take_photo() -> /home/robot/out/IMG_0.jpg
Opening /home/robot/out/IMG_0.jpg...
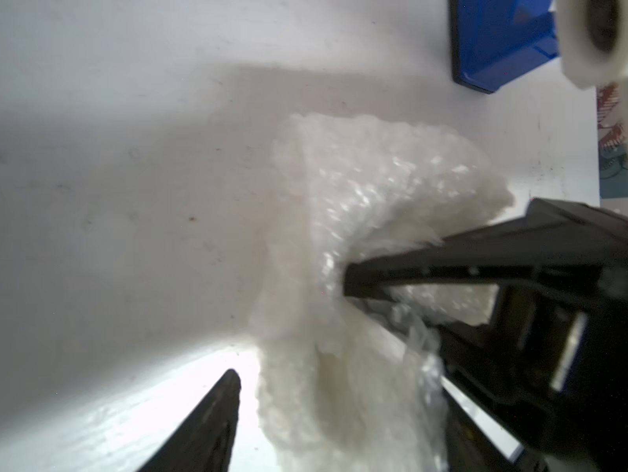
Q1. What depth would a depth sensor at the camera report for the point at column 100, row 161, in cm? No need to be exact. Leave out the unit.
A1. 11

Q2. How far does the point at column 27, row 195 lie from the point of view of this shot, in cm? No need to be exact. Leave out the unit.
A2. 10

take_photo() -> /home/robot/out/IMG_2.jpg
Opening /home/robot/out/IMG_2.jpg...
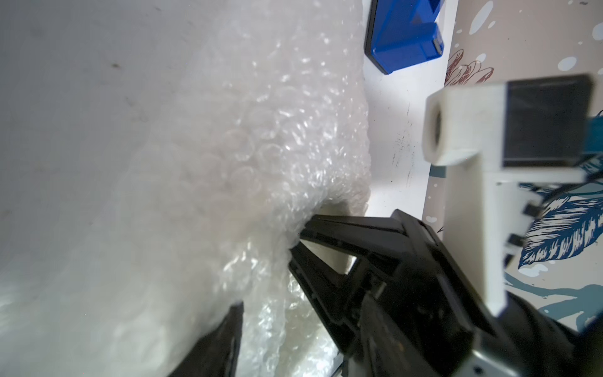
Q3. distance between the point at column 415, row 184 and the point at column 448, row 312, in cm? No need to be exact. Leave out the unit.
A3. 44

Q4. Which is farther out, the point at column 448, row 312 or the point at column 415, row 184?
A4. point at column 415, row 184

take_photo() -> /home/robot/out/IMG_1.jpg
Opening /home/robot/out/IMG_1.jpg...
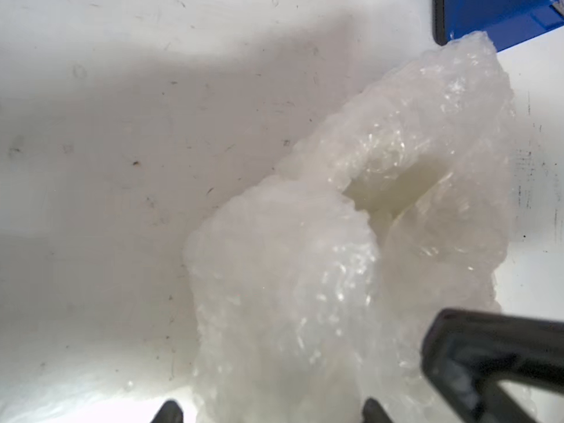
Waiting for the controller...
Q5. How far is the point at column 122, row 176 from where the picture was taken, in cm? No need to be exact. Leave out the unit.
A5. 13

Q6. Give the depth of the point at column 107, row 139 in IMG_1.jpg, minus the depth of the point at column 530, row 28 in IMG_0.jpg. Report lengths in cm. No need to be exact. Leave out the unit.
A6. -4

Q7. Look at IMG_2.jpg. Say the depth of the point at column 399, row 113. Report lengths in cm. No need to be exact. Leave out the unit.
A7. 33

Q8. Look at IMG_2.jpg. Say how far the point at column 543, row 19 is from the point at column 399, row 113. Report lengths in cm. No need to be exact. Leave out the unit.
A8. 42

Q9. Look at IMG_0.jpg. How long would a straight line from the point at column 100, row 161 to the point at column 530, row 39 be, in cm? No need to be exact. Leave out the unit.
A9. 26

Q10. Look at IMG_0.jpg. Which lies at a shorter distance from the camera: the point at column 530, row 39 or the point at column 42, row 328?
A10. point at column 42, row 328

